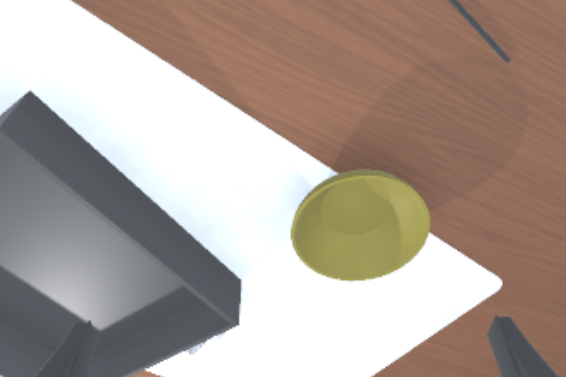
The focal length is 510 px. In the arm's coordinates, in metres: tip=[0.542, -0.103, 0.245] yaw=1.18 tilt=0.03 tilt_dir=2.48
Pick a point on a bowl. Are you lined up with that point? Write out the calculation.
Bowl: at (360, 226)
Where the gripper would land: (284, 3)
Gap right in the picture: about 0.067 m
Gap up in the picture: about -0.194 m
Picture right, in the arm's axes = (cos(yaw), sin(yaw)) = (cos(1.18), sin(1.18)) = (0.381, 0.925)
Picture up, in the arm's axes = (-sin(yaw), cos(yaw)) = (-0.925, 0.381)
Move = gap right * picture right + gap up * picture up = 0.067 * (0.381, 0.925) + (-0.194) * (-0.925, 0.381) = (0.205, -0.012) m
Goal = tip + move = (0.542, -0.103) + (0.205, -0.012) = (0.747, -0.115) m
Length of the move = sqrt(0.205^2 + (-0.012)^2) = 0.205 m
Lined up (within 0.02 m)? 0.205 >= 0.02, so no
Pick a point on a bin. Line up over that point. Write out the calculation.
Bin: at (36, 259)
Where the gripper would land: (284, 3)
Gap right in the picture: about -0.241 m
Gap up in the picture: about -0.229 m
Picture right, in the arm's axes = (cos(yaw), sin(yaw)) = (cos(1.18), sin(1.18)) = (0.381, 0.925)
Picture up, in the arm's axes = (-sin(yaw), cos(yaw)) = (-0.925, 0.381)
Move = gap right * picture right + gap up * picture up = -0.241 * (0.381, 0.925) + (-0.229) * (-0.925, 0.381) = (0.120, -0.310) m
Goal = tip + move = (0.542, -0.103) + (0.120, -0.310) = (0.662, -0.413) m
Length of the move = sqrt(0.120^2 + (-0.310)^2) = 0.332 m
Lined up to begin with (within 0.02 m)? 0.332 >= 0.02, so no
